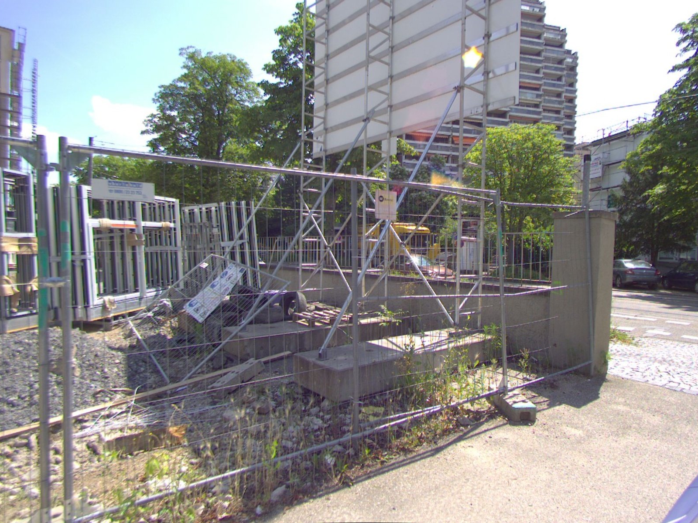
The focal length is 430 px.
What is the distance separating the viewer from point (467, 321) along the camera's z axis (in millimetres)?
6662

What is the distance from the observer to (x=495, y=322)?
6.24 meters

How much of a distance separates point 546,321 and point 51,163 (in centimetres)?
547

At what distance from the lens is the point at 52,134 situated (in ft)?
7.21

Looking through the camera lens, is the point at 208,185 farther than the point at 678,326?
Yes

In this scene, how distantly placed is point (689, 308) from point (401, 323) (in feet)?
35.8

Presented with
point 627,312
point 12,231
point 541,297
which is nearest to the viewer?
point 541,297

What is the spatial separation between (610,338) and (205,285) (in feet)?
24.4

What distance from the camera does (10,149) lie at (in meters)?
63.9

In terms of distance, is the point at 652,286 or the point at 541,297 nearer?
the point at 541,297

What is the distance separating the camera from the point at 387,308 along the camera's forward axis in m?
7.95

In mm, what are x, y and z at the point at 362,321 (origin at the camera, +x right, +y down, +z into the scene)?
(224, 908, 6806)

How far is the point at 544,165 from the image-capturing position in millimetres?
29127

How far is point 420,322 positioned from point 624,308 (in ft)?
28.5

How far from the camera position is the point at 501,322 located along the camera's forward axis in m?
6.11

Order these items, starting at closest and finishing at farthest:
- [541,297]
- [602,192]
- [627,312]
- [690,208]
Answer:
[541,297], [627,312], [690,208], [602,192]

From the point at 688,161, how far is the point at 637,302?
12.2 metres

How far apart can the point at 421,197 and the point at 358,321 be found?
143 ft

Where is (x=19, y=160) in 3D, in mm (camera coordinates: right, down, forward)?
(-43499, -12856, 59243)

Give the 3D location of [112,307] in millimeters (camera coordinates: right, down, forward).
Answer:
(-4330, 807, 8170)

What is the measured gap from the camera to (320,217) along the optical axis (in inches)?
660

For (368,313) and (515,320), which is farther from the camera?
(368,313)

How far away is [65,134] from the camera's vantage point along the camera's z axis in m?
2.15
